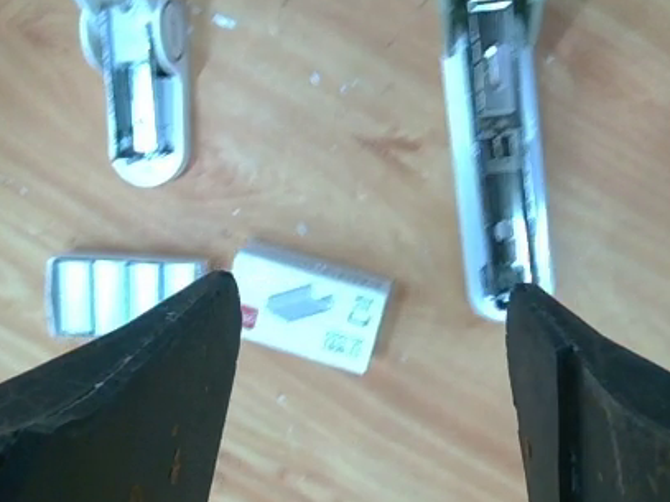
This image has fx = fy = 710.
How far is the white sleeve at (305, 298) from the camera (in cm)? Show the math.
True size ≈ 3.4 cm
Opposite edges: (289, 352), (317, 259)
Size in pixels = √((317 - 289)² + (352 - 259)²) = 97 px
Distance = focal length · true size / size in pixels = 710 · 3.4 / 97 = 24.9 cm
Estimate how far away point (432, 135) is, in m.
0.25
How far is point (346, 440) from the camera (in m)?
0.27
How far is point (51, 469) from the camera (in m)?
0.07
